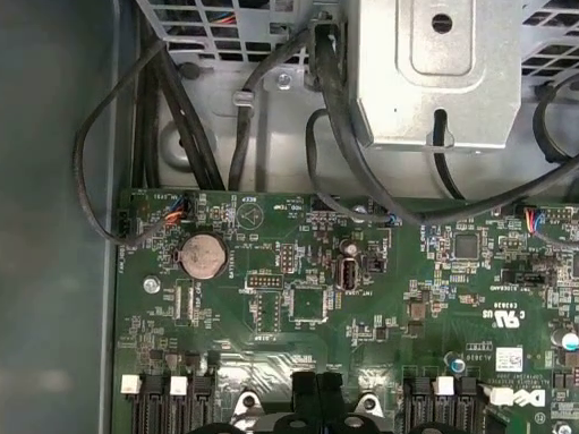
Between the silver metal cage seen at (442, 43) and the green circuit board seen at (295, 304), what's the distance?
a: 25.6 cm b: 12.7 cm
b
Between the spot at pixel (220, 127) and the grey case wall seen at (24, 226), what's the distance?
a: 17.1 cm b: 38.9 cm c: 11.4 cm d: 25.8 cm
c
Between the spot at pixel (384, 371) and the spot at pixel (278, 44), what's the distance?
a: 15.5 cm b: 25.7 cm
a
